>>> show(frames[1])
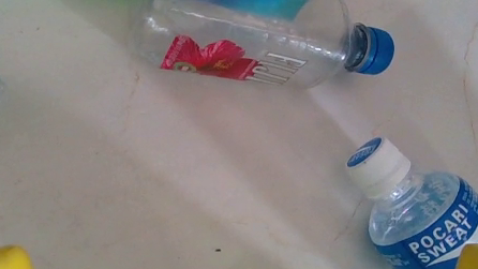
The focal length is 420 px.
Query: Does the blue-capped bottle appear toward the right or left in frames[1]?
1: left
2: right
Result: 2
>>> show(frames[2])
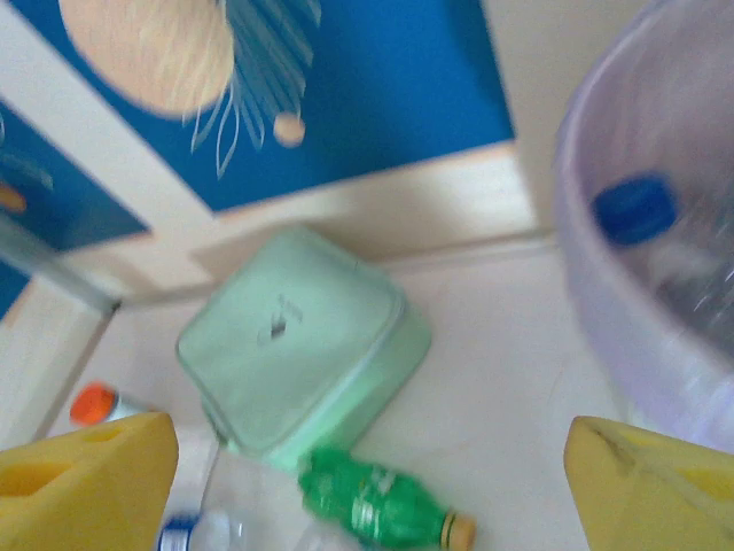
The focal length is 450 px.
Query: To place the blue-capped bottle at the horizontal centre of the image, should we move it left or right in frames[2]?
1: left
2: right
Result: 1
